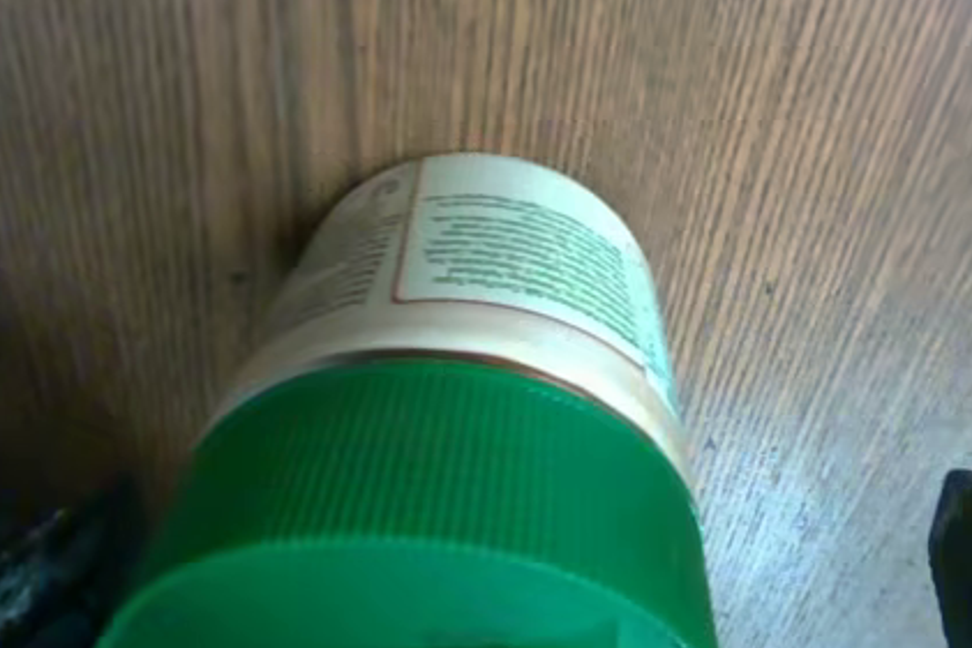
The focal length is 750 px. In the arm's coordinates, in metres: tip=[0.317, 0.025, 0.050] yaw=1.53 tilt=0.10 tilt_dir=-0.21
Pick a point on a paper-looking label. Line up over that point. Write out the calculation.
Paper-looking label: pixel (522, 252)
Where the gripper would land: (556, 263)
Offset right in the picture ≈ -0.004 m
Offset up in the picture ≈ 0.025 m
Picture right, in the arm's axes = (cos(yaw), sin(yaw)) = (cos(1.53), sin(1.53)) = (0.041, 0.999)
Picture up, in the arm's axes = (-sin(yaw), cos(yaw)) = (-0.999, 0.041)
Move = offset right × picture right + offset up × picture up = -0.004 × (0.041, 0.999) + 0.025 × (-0.999, 0.041) = (-0.025, -0.003) m
New position = tip + move = (0.317, 0.025) + (-0.025, -0.003) = (0.292, 0.022) m
Distance to move = √((-0.025)² + (-0.003)²) = 0.025 m
Lined up before moving (within 0.02 m)? 0.025 ≥ 0.02, so no
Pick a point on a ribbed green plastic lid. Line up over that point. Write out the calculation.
Ribbed green plastic lid: pixel (416, 529)
Where the gripper would land: (556, 263)
Offset right in the picture ≈ -0.011 m
Offset up in the picture ≈ 0.024 m, ignoring height (the point only appears below the landing spot because of the viewpoint)
Picture right, in the arm's axes = (cos(yaw), sin(yaw)) = (cos(1.53), sin(1.53)) = (0.041, 0.999)
Picture up, in the arm's axes = (-sin(yaw), cos(yaw)) = (-0.999, 0.041)
Move = offset right × picture right + offset up × picture up = -0.011 × (0.041, 0.999) + 0.024 × (-0.999, 0.041) = (-0.024, -0.010) m
New position = tip + move = (0.317, 0.025) + (-0.024, -0.010) = (0.293, 0.015) m
Distance to move = √((-0.024)² + (-0.010)²) = 0.026 m
Lined up before moving (within 0.02 m)? 0.026 ≥ 0.02, so no
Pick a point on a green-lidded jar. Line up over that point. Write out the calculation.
Green-lidded jar: pixel (486, 310)
Where the gripper would land: (556, 263)
Offset right in the picture ≈ -0.007 m
Offset up in the picture ≈ 0.026 m, ignoring height (the point only appears below the landing spot because of the viewpoint)
Picture right, in the arm's axes = (cos(yaw), sin(yaw)) = (cos(1.53), sin(1.53)) = (0.041, 0.999)
Picture up, in the arm's axes = (-sin(yaw), cos(yaw)) = (-0.999, 0.041)
Move = offset right × picture right + offset up × picture up = -0.007 × (0.041, 0.999) + 0.026 × (-0.999, 0.041) = (-0.026, -0.006) m
New position = tip + move = (0.317, 0.025) + (-0.026, -0.006) = (0.291, 0.019) m
Distance to move = √((-0.026)² + (-0.006)²) = 0.027 m
Lined up before moving (within 0.02 m)? 0.027 ≥ 0.02, so no
